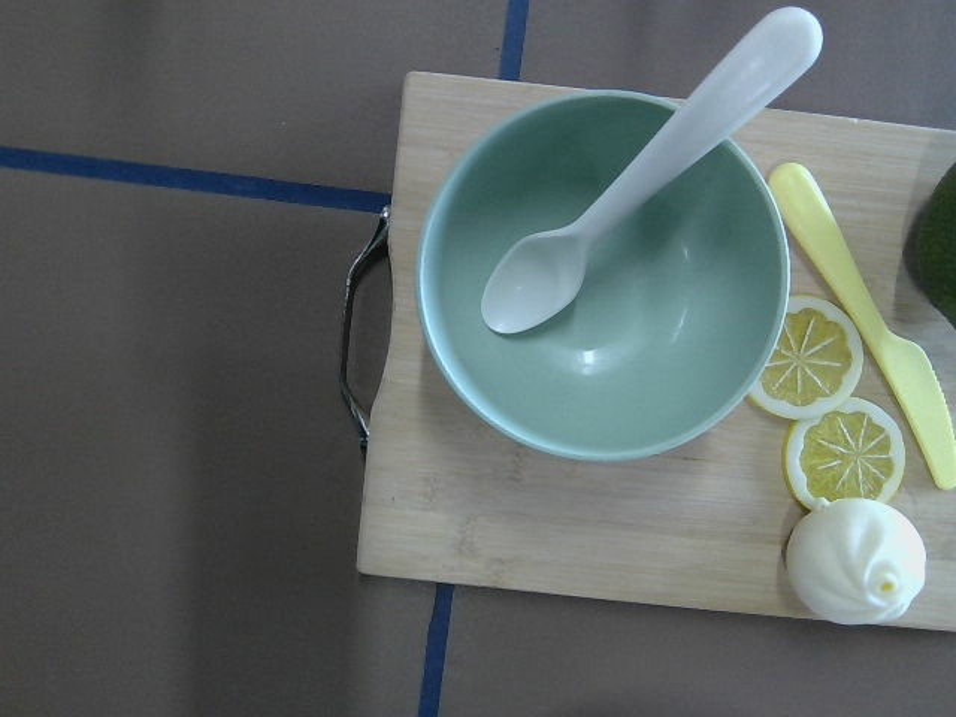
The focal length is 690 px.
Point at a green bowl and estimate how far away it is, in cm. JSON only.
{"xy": [662, 344], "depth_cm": 29.3}
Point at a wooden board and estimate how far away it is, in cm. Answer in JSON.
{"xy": [684, 526], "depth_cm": 33.2}
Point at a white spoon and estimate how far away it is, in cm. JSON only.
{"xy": [535, 280], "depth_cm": 29.0}
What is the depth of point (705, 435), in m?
0.330
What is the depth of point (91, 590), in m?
0.342
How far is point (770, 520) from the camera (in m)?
0.332
